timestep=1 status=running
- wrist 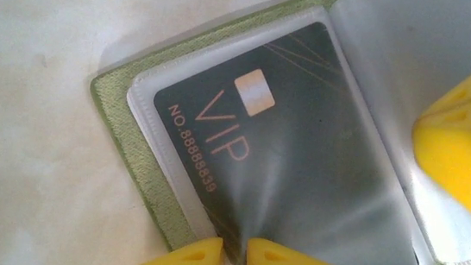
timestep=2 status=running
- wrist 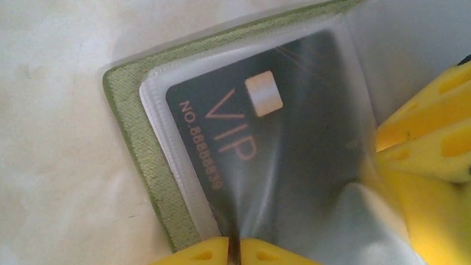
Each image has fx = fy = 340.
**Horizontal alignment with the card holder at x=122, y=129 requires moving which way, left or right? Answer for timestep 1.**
left

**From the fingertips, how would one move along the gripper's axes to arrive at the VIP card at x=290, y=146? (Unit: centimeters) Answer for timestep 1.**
right: 1.5 / up: 2.6 / forward: 1.5

